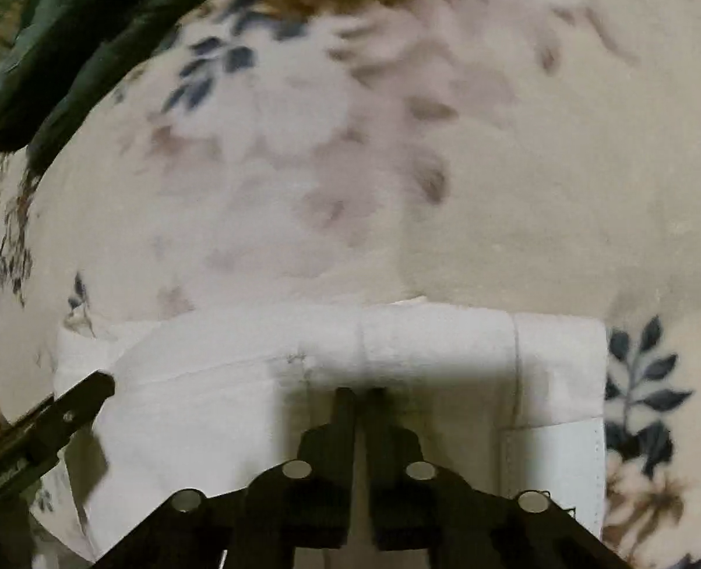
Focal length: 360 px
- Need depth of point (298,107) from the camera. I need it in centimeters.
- ~17.7 cm
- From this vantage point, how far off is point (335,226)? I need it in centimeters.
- ~15.9 cm
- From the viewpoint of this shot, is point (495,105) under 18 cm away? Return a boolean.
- true
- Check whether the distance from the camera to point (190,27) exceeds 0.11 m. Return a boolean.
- true
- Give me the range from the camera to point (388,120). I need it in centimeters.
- ~15.7 cm
